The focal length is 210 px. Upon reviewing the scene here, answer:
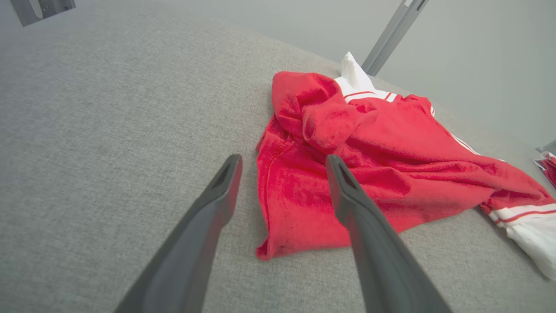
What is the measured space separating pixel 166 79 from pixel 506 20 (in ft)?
2.96

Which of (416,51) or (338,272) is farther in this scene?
(416,51)

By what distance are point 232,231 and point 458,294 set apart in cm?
18.2

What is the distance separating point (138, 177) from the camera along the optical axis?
0.460 ft

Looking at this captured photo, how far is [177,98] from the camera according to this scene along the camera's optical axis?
0.19m

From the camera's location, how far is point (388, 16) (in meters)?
0.60

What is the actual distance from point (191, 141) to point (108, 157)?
55 millimetres

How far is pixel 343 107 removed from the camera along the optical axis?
0.650 ft

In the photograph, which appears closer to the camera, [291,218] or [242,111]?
[291,218]

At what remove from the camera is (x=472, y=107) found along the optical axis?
2.564 feet

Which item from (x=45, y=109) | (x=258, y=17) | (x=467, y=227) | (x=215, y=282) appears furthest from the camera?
(x=258, y=17)

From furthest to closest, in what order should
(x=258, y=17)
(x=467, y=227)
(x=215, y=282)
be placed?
(x=258, y=17) > (x=467, y=227) > (x=215, y=282)

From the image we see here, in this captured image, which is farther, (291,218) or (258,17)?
(258,17)

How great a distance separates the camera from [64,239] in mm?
110

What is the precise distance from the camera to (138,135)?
158mm

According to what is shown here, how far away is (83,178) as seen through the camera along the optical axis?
0.13 meters

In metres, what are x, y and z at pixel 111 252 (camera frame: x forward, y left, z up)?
(0.114, 0.093, -0.055)

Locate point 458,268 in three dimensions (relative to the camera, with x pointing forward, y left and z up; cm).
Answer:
(17.2, -14.9, -9.7)

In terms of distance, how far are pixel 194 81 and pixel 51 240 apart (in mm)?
164

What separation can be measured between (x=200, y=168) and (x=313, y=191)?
88 mm

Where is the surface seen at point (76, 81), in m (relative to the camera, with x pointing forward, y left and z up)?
(0.172, 0.172, 0.060)

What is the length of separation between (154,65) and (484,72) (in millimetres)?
960

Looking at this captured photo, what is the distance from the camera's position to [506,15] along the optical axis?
21.84 inches
